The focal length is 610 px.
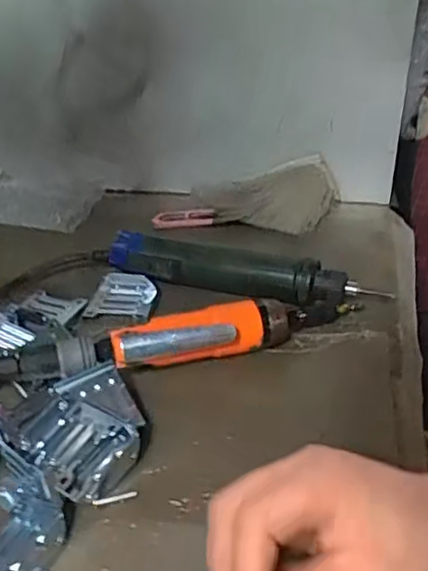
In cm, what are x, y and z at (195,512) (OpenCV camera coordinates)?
(-1.2, 14.3, 37.1)

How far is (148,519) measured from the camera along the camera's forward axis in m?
0.369

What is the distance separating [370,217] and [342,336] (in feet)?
0.730

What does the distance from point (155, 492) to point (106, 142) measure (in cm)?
44.8

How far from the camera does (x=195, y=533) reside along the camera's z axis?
35.6 centimetres

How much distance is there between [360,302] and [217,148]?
1.425ft

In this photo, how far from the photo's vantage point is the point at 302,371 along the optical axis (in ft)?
1.569

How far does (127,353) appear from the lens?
45.0 centimetres

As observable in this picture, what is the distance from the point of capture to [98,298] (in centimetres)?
55.6

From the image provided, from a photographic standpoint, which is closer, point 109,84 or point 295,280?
point 295,280

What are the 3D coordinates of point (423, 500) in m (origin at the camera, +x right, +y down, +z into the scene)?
(0.089, 0.091, 0.247)

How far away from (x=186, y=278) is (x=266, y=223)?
0.133 meters

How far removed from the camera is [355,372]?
0.476 metres

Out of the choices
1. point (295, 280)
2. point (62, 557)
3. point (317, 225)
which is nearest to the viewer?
point (62, 557)

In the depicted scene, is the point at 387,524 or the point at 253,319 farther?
the point at 253,319

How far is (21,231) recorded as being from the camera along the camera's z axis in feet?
2.166

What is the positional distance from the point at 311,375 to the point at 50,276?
10.52 inches

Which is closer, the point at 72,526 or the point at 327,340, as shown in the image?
the point at 72,526

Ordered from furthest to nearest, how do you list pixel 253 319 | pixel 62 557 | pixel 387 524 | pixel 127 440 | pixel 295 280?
pixel 295 280 → pixel 253 319 → pixel 127 440 → pixel 62 557 → pixel 387 524

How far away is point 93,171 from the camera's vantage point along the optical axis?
74.0 cm

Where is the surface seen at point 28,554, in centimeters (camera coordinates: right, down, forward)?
(-11.1, 16.0, 35.3)

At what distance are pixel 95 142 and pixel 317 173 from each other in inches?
10.01

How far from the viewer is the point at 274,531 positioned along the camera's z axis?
223 millimetres
